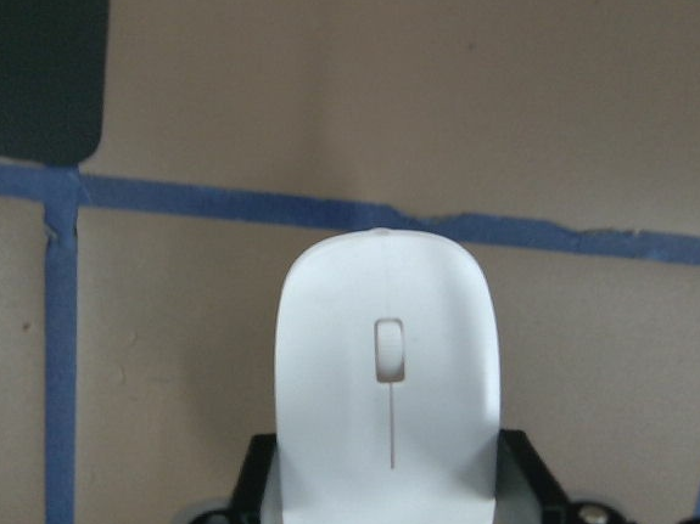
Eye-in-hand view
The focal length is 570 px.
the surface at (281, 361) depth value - 146 millimetres.
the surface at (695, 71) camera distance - 180 millimetres.
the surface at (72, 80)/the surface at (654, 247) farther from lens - The surface at (654, 247).
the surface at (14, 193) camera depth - 172 millimetres.
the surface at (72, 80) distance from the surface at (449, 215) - 122 millimetres.
